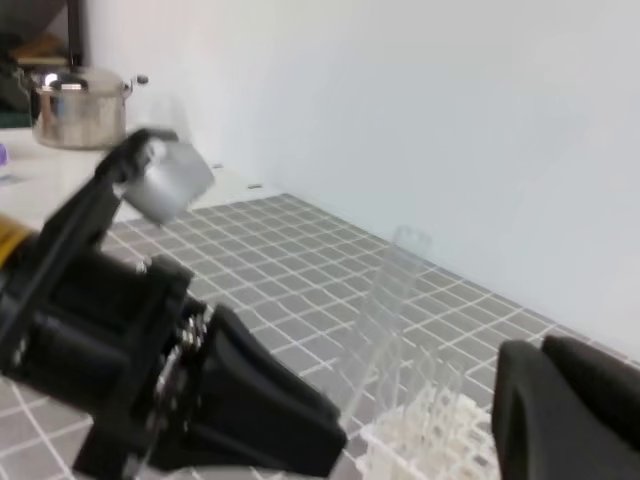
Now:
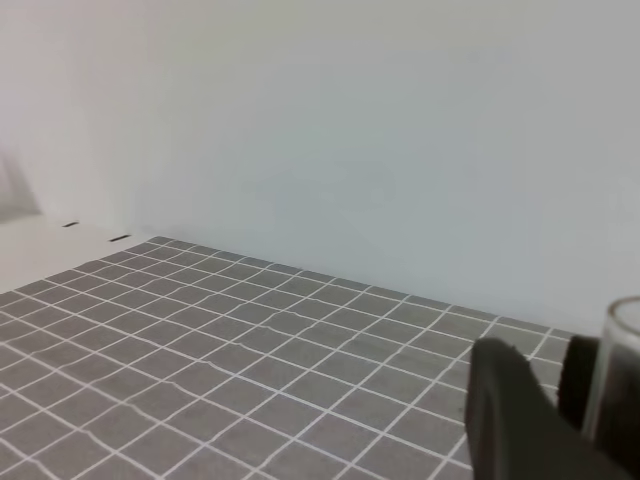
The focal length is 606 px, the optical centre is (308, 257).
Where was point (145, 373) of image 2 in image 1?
[284, 285]
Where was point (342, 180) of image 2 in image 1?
[437, 186]
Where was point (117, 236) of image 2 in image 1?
[252, 184]
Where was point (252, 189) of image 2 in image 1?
[368, 176]
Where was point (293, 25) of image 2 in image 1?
[429, 71]
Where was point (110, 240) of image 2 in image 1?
[248, 187]
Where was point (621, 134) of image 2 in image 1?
[631, 203]
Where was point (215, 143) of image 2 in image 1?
[349, 136]
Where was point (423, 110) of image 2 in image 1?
[506, 153]
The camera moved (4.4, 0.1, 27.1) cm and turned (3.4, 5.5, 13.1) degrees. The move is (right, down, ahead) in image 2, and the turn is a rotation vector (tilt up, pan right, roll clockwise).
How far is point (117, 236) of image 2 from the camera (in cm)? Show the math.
Same point in image 1: (252, 184)
Lens distortion: small
With the camera's turn undone = (252, 184) rotated by (-3.4, -5.5, -13.1) degrees = (182, 241)
Parallax in x = 182 − 117 = 65 px
Pixels from centre = 182 − 308 = -126 px
Depth = (focal length × move right − pixels from centre × move ahead) ÷ parallax = (606 × 4.4 − (-126) × 27.1) ÷ 65 = (2666.4 − (-3414.6)) ÷ 65 = 6081 ÷ 65 = 93.6 cm
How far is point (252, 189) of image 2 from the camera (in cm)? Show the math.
Same point in image 1: (368, 176)
Lens distortion: small
With the camera's turn undone = (368, 176) rotated by (-3.4, -5.5, -13.1) degrees = (294, 208)
Parallax in x = 294 − 252 = 42 px
Pixels from centre = 294 − 308 = -14 px
Depth = (focal length × move right − pixels from centre × move ahead) ÷ parallax = (606 × 4.4 − (-14) × 27.1) ÷ 42 = (2666.4 − (-379.4)) ÷ 42 = 3045.8 ÷ 42 = 72.5 cm
